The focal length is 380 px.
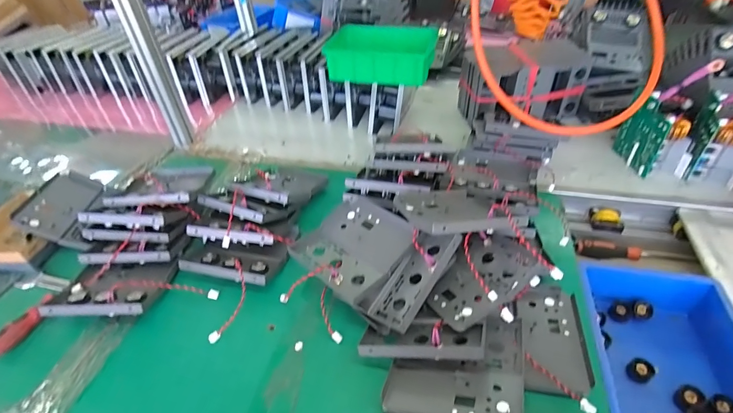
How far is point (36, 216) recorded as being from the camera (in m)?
0.68

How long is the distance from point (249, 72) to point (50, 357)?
32.56 inches

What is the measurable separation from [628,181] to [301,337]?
741mm

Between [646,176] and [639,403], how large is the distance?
464 millimetres

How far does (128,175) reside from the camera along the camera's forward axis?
0.86 meters

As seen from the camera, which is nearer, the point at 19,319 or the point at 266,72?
the point at 19,319

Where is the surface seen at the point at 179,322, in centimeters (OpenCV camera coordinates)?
(-28.1, 17.4, 57.1)

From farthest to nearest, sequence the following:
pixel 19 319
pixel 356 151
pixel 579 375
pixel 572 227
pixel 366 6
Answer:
pixel 366 6
pixel 356 151
pixel 572 227
pixel 19 319
pixel 579 375

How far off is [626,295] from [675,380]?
5.11 inches

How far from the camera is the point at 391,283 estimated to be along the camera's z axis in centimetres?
54.6

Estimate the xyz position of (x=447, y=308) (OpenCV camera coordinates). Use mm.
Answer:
(109, 137, 509)

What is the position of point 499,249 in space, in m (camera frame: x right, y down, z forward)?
(0.195, 0.064, 0.557)

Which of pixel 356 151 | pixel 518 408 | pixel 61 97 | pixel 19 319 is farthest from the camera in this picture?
pixel 61 97

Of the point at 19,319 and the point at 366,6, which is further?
the point at 366,6

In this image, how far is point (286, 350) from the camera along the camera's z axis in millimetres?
535

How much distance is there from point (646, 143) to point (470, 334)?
1.929ft

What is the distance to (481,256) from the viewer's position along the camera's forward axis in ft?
1.85

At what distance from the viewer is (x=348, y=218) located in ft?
2.09

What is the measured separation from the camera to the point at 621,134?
32.54 inches

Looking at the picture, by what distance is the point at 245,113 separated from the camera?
1.19m

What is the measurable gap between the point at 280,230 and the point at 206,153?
41.5 cm

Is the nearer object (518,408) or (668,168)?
(518,408)

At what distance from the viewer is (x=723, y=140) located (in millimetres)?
700
